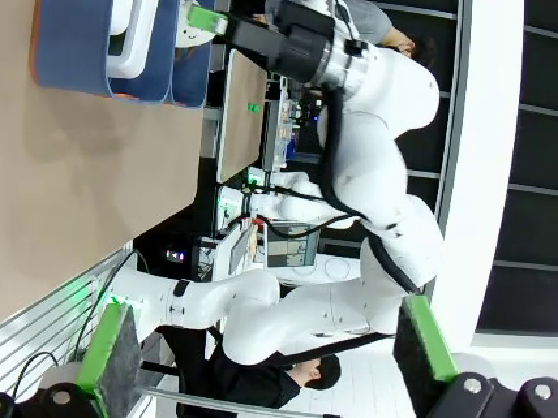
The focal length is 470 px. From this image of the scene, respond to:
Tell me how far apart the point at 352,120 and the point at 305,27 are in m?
0.128

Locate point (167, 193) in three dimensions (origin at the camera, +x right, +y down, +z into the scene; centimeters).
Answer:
(-23.2, -3.2, 96.5)

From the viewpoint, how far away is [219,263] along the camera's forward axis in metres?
2.280

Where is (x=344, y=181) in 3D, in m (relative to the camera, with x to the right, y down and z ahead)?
(0.079, -0.032, 0.563)

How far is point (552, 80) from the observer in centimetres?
389.4

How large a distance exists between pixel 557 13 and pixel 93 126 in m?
4.663

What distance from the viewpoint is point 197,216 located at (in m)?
2.153

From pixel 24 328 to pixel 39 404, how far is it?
726mm

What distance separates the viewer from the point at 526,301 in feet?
14.351

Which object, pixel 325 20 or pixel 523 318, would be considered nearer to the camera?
pixel 325 20

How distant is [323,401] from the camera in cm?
357.5

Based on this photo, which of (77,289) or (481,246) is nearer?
(77,289)

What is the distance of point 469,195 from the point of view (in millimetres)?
4175

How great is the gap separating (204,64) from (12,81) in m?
0.424

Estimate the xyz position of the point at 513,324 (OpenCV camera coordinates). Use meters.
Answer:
(2.447, 1.229, 4.440)

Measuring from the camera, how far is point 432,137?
4.329 metres

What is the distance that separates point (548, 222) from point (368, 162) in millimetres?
4453

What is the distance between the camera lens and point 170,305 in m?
1.047

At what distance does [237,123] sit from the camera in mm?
2372

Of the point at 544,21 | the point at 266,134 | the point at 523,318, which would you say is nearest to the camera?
the point at 266,134

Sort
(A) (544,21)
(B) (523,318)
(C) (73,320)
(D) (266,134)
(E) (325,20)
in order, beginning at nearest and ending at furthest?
(E) (325,20), (C) (73,320), (D) (266,134), (A) (544,21), (B) (523,318)

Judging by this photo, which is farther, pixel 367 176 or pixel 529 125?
pixel 529 125

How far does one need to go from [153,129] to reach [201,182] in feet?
4.267
